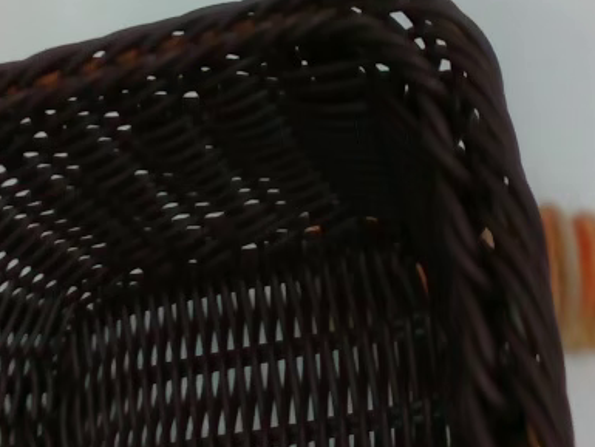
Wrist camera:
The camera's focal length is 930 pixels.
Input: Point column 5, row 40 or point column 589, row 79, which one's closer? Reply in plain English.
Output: It's point column 589, row 79.
